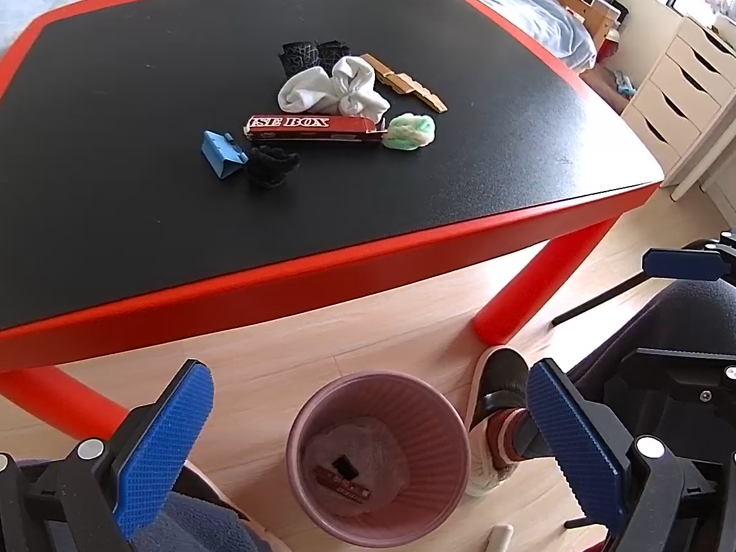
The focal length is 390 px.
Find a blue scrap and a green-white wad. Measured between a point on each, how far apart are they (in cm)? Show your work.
Blue scrap: pixel (223, 153), depth ≈ 21.1 cm
Green-white wad: pixel (414, 133), depth ≈ 25.7 cm
Offset in the image plane ≈ 11.9 cm
Depth offset = 25.7 − 21.1 = 4.6 cm
Distance = √(offset in the image plane² + depth offset²) = √(11.9² + 4.6²) = 12.8 cm
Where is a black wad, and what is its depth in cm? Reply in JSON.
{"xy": [269, 165], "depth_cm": 20.7}
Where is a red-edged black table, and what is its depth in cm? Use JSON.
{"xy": [239, 299], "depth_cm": 19.2}
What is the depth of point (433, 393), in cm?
44.0
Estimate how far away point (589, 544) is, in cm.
51.8
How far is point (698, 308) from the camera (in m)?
0.23
